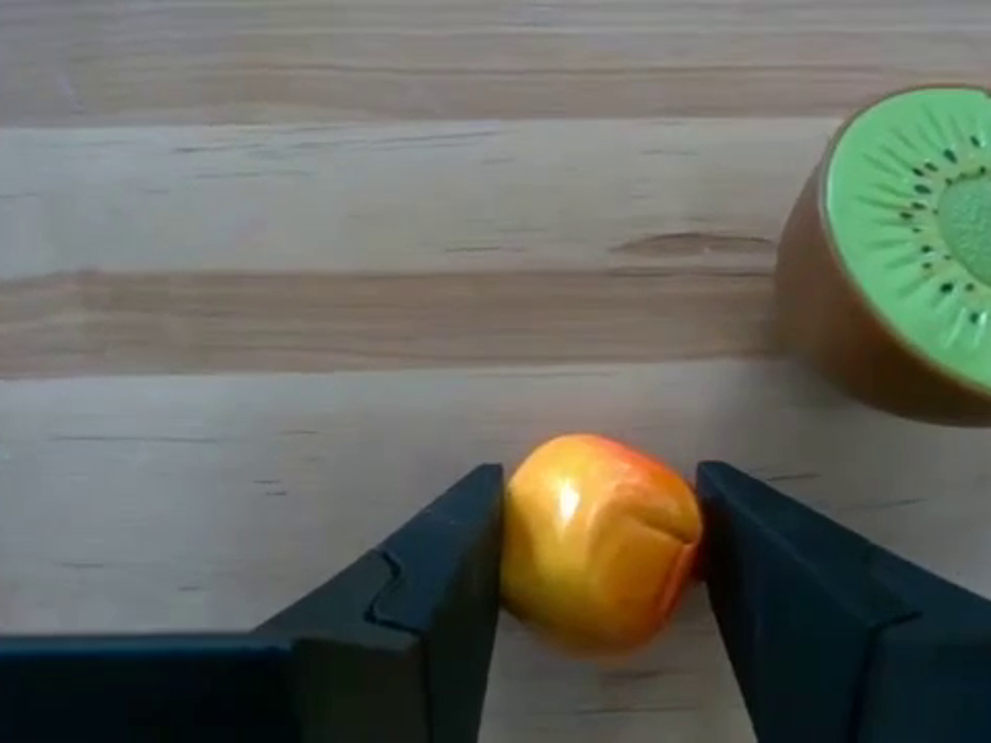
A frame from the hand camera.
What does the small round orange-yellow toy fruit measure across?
approx. 2.6 centimeters
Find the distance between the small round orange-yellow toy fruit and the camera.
approx. 8.7 centimeters
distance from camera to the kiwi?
approx. 8.4 centimeters
